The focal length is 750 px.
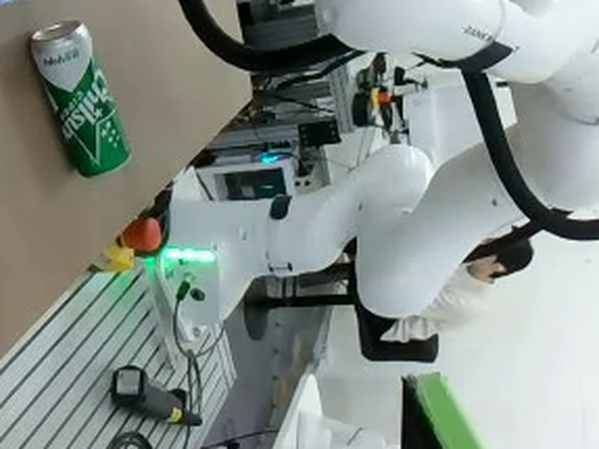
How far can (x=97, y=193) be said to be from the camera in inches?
27.88

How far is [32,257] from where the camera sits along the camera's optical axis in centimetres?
60.1

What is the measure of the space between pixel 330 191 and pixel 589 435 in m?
3.190

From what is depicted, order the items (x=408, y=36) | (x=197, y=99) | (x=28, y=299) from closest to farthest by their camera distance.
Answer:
(x=408, y=36) → (x=28, y=299) → (x=197, y=99)

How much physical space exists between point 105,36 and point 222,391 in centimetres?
85.0

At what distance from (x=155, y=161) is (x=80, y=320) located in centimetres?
23.6

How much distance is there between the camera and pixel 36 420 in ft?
2.680

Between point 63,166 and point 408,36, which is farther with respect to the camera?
point 63,166

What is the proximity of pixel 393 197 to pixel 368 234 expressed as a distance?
0.066m

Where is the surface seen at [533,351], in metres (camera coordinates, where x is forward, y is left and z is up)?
(4.361, -1.419, -0.755)

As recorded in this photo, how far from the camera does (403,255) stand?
100.2 centimetres

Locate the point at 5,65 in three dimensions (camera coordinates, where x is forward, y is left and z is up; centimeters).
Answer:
(55.9, 23.2, 12.8)

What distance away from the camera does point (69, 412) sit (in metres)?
0.889

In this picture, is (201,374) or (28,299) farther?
(201,374)

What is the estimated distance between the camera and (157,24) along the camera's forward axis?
0.852m

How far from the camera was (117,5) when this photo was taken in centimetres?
75.6

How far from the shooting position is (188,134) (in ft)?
3.102

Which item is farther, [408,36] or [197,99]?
[197,99]

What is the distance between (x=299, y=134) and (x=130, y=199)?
9.885ft

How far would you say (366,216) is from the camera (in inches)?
42.15

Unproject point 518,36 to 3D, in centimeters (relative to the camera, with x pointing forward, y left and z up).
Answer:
(46.4, -14.4, 11.9)

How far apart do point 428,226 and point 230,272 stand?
1.054 ft

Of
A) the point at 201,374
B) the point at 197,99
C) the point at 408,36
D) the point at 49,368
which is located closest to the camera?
the point at 408,36
